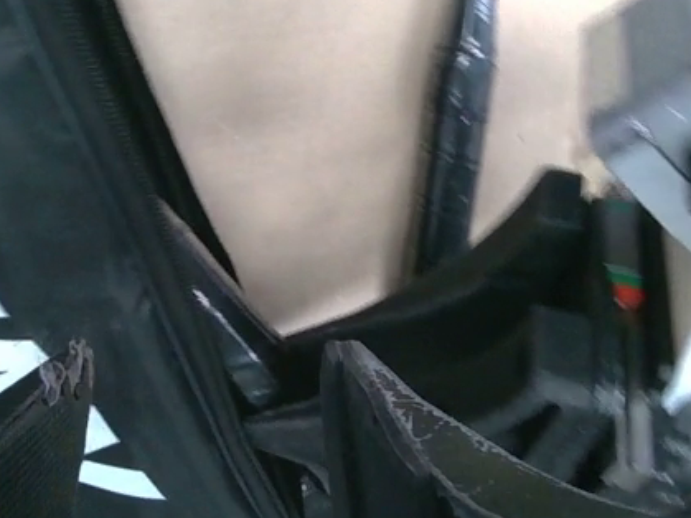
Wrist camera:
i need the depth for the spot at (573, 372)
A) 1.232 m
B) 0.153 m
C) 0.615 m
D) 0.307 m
B
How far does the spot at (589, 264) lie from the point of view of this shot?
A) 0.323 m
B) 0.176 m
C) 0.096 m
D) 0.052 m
B
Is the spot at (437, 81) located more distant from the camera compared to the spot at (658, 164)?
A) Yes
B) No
A
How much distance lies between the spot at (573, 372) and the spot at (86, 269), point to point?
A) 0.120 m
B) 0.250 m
A
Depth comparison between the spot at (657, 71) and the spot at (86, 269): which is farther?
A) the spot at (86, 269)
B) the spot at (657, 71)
A
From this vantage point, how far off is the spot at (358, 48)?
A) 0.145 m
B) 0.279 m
B
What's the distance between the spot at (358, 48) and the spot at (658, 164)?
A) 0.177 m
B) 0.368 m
A
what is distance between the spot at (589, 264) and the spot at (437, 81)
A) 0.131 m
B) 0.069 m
A
